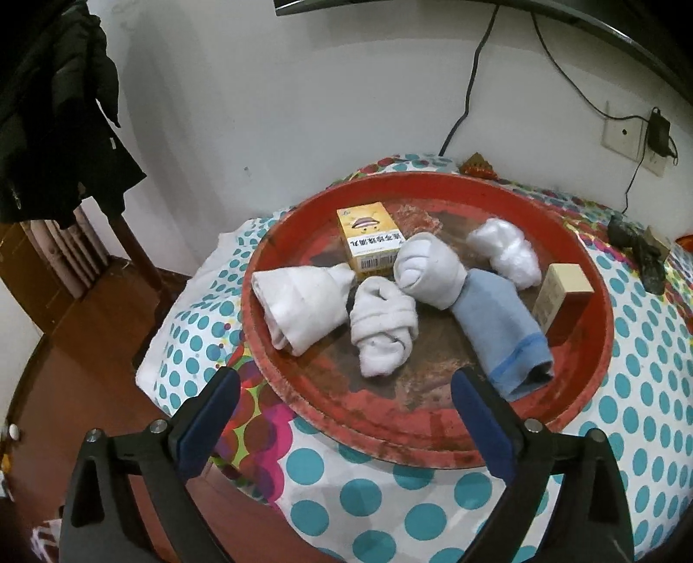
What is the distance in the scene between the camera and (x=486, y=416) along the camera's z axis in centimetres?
7.5

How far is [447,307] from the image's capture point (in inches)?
7.63

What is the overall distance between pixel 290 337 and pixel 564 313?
0.19 metres

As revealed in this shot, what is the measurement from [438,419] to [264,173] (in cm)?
60.4

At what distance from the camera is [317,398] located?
17.0 cm

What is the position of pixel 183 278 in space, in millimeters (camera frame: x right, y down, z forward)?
(-821, -81, 1176)

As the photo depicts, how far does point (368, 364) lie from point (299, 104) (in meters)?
0.48

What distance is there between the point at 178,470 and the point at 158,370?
0.42 meters

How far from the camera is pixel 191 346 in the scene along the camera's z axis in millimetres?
348

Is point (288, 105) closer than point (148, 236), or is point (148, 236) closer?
point (288, 105)

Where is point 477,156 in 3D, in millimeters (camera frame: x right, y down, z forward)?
(219, -229, 361)

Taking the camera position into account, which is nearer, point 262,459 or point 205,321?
point 262,459

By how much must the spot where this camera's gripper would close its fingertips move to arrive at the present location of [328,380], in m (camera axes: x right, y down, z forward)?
(-0.011, 0.025, 0.049)

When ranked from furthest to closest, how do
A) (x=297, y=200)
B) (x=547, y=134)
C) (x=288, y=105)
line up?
(x=297, y=200)
(x=288, y=105)
(x=547, y=134)

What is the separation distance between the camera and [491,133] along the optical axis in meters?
0.33

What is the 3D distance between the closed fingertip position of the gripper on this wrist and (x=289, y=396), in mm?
37

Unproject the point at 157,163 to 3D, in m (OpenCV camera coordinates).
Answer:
(-0.635, -0.439, 0.655)

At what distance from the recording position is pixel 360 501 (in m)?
0.12

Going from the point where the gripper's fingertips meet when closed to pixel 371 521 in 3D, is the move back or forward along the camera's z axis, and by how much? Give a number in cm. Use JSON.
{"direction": "back", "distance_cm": 2.0}

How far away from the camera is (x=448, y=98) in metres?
0.32

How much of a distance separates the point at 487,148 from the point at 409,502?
474mm

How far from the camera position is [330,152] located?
471 millimetres

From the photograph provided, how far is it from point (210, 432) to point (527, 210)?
34.6 cm

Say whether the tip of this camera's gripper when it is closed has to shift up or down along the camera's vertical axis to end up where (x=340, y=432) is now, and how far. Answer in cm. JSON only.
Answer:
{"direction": "down", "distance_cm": 3.3}

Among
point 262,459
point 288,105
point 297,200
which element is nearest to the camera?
point 262,459

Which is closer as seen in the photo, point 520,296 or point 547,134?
point 520,296

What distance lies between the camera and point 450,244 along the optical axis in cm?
26.3
